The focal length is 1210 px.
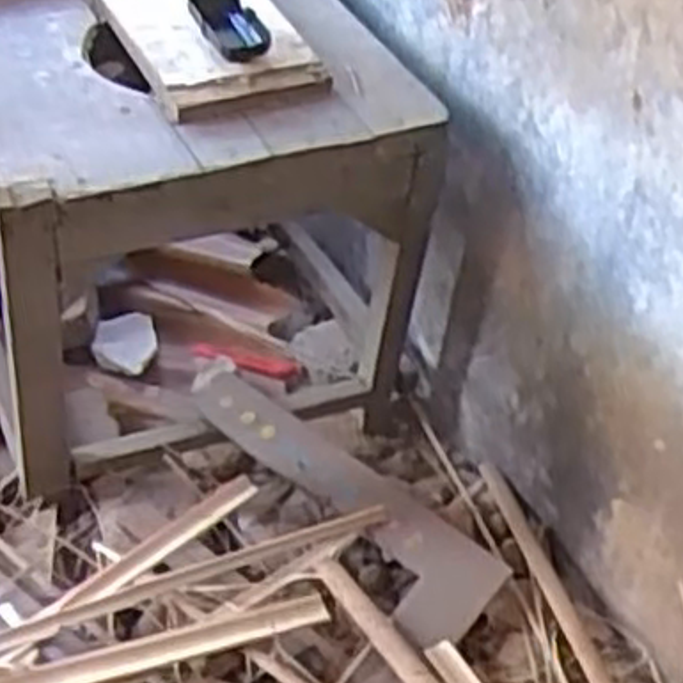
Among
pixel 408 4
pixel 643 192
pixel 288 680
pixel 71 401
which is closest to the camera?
pixel 643 192

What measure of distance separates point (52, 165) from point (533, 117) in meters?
0.425

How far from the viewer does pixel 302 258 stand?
1.508 metres

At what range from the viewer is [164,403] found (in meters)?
1.363

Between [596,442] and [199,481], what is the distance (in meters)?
0.421

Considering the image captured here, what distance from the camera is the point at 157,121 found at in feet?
3.503

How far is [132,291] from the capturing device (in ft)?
4.951

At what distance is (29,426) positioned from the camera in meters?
1.191

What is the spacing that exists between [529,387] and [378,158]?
29.8cm

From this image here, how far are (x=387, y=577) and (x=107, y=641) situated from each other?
290mm

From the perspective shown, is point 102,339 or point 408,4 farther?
point 102,339

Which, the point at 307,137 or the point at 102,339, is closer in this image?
the point at 307,137

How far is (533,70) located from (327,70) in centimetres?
18.5

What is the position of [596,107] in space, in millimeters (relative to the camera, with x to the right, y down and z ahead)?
(207, -191, 999)

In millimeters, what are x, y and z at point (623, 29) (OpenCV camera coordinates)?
(219, -243, 955)

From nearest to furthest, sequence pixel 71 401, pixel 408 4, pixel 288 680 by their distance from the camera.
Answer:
1. pixel 288 680
2. pixel 408 4
3. pixel 71 401

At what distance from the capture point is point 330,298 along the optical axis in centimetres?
148.7

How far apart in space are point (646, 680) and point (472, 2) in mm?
654

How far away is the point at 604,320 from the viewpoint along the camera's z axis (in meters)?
1.093

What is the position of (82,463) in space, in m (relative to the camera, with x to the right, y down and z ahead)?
(-0.271, 0.129, 1.259)

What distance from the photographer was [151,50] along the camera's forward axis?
1125mm

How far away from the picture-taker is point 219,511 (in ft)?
3.919

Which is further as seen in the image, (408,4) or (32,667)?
(408,4)
